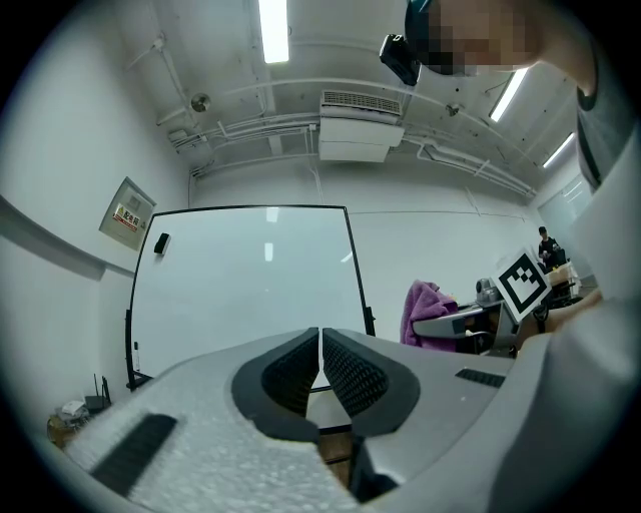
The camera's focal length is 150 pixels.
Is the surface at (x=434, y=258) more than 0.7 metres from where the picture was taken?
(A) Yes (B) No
(A) Yes
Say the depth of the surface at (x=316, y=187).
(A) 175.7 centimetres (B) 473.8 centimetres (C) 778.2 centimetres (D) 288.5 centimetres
(A) 175.7 centimetres
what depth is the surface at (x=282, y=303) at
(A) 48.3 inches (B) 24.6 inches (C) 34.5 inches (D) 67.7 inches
(B) 24.6 inches
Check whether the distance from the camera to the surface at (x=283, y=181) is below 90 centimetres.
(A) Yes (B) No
(B) No
